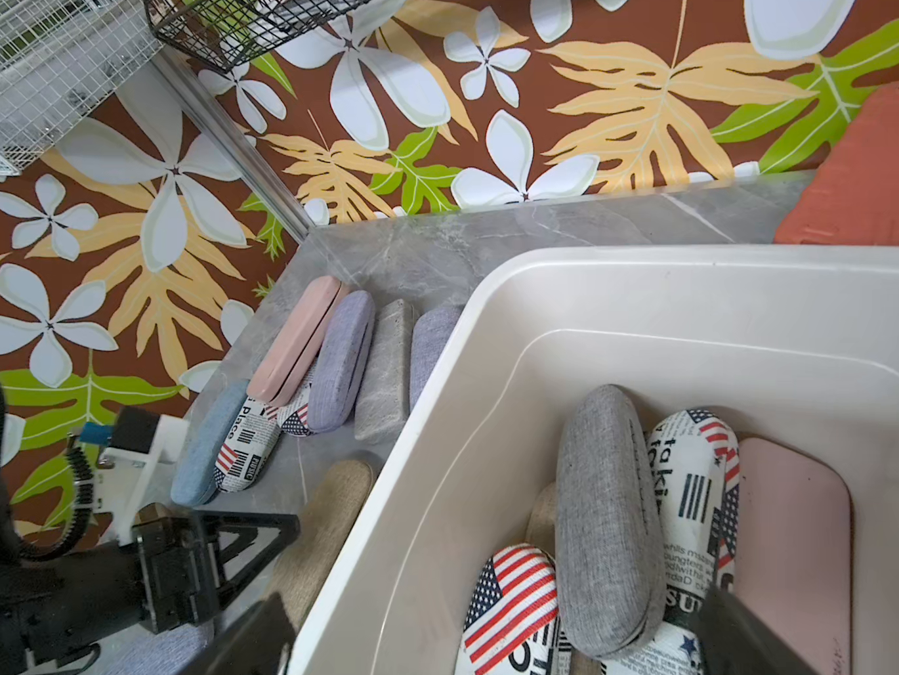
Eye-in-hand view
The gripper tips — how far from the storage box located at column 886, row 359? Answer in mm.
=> roughly 213mm
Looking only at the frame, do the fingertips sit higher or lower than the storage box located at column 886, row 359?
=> lower
